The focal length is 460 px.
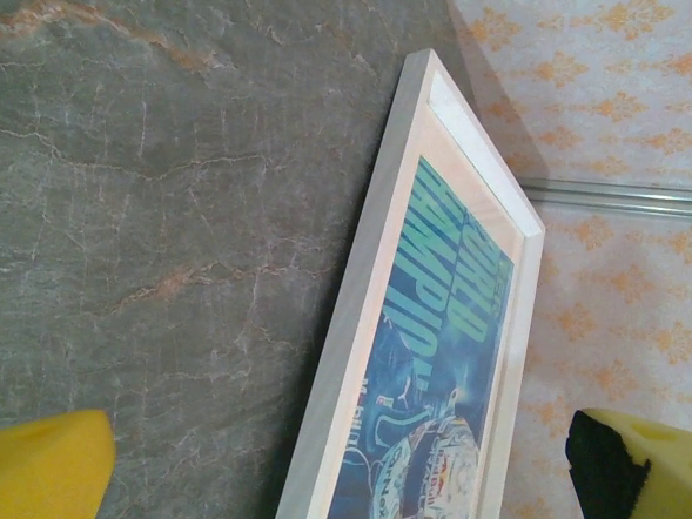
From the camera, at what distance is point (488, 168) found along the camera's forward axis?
50.2 cm

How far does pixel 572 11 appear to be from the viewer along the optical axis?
1.414ft

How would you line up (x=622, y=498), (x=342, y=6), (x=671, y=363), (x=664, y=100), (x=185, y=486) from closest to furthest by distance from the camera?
(x=622, y=498), (x=185, y=486), (x=342, y=6), (x=664, y=100), (x=671, y=363)

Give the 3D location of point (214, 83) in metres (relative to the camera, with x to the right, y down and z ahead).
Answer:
(-0.062, -0.082, 0.214)

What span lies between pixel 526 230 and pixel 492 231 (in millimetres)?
105

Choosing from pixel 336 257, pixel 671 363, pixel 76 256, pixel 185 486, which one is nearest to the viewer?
pixel 76 256

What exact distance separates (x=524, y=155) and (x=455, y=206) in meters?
0.303

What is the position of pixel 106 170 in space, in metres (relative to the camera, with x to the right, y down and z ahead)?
(-0.092, -0.034, 0.174)

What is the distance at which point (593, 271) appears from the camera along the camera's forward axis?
70.8 cm

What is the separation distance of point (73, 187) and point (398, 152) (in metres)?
0.240

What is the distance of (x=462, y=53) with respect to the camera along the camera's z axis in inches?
20.45

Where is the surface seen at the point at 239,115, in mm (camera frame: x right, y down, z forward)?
(-54, -73, 231)

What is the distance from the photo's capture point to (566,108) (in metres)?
0.570

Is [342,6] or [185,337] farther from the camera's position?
[342,6]

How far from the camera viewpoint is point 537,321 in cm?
72.1

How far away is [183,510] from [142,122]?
0.654 feet

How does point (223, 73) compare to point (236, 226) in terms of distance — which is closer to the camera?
point (223, 73)

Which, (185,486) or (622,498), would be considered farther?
(185,486)

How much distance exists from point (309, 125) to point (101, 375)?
18.3 cm

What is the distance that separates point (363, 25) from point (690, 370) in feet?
2.031

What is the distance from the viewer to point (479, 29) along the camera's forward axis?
48.4 cm

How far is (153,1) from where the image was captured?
0.180m

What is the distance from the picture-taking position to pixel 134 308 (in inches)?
7.71
